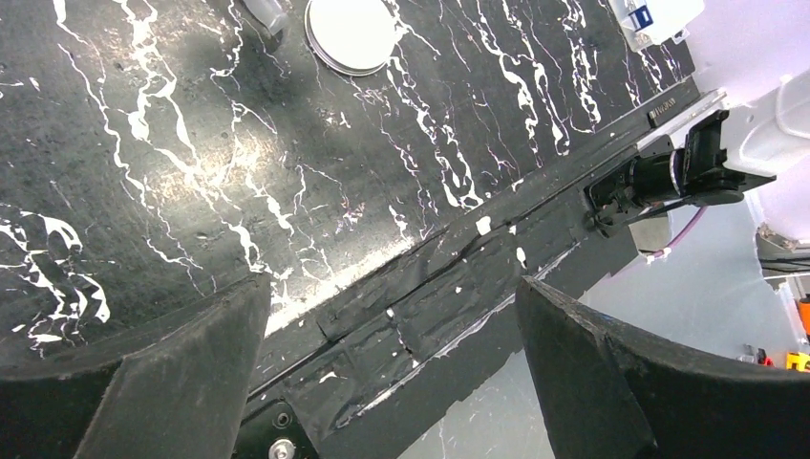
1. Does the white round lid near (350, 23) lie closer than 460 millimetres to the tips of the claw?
Yes
